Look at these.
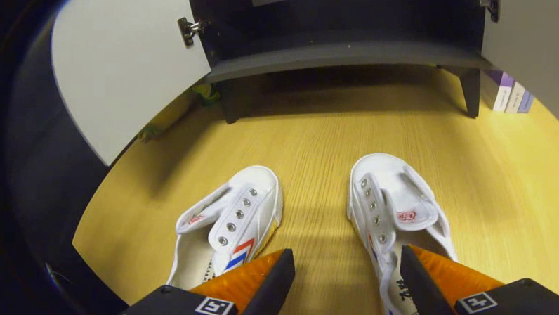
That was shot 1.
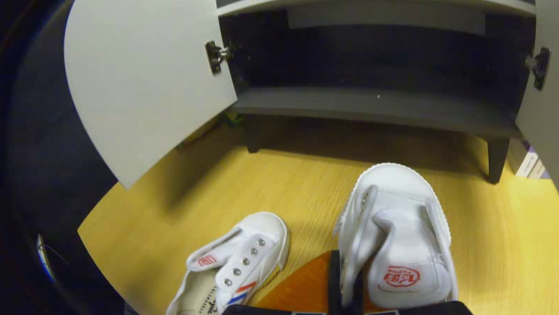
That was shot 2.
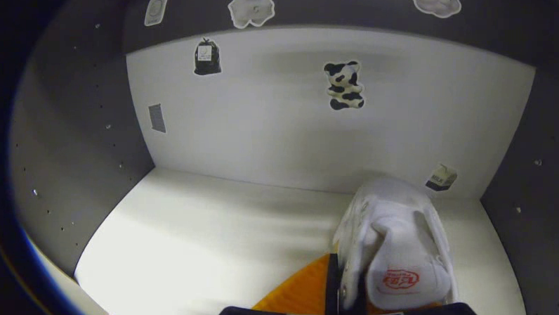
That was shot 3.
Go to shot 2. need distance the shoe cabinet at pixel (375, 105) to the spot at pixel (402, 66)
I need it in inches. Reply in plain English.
About 9.5 inches apart.

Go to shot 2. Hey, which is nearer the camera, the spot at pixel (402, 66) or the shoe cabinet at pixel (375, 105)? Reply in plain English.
The shoe cabinet at pixel (375, 105), it seems.

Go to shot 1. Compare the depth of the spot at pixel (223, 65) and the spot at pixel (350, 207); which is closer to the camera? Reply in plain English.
Going with the spot at pixel (350, 207).

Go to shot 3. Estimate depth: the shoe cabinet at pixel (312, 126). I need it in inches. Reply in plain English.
The camera is 8.3 inches from the shoe cabinet at pixel (312, 126).

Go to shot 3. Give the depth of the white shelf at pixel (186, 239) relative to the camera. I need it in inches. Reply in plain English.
It's 8.2 inches away.

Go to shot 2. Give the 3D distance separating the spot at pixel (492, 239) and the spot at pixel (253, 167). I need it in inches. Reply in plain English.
Roughly 16.8 inches in a straight line.

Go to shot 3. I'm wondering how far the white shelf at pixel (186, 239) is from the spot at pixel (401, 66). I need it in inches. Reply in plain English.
Roughly 11.0 inches in a straight line.

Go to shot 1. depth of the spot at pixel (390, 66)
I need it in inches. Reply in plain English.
That's 19.1 inches.

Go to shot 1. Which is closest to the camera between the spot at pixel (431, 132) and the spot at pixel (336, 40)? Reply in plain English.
The spot at pixel (431, 132).

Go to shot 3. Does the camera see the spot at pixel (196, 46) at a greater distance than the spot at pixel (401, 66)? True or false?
True

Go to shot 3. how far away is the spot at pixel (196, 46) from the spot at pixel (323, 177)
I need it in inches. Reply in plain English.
It's about 8.2 inches.

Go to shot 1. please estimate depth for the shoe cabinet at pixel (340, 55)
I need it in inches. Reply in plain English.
Close to 11.1 inches.

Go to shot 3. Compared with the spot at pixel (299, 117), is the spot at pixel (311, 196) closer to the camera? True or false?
False

